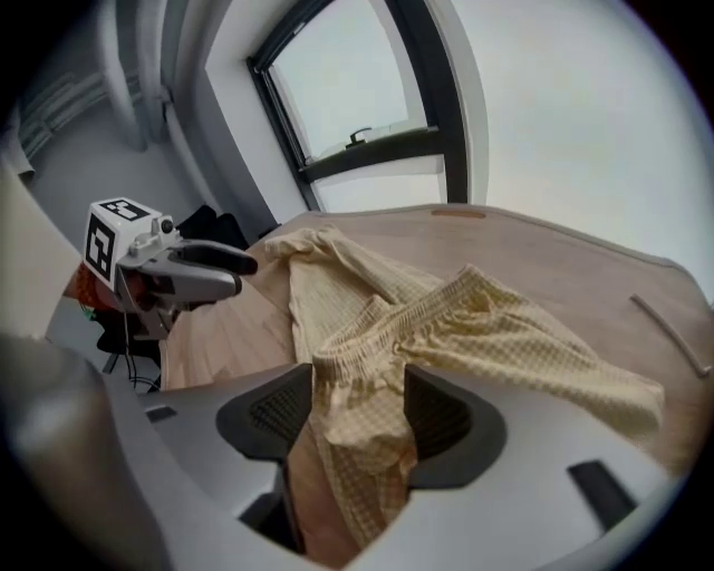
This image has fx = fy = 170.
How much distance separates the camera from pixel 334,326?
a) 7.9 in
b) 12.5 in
a
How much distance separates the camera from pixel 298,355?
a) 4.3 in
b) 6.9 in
b
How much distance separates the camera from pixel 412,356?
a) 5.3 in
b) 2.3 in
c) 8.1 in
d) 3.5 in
a
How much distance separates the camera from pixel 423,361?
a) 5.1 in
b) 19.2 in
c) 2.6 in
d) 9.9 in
a
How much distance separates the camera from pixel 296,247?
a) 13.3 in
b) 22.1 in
a
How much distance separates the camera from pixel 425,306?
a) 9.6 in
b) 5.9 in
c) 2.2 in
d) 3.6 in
b
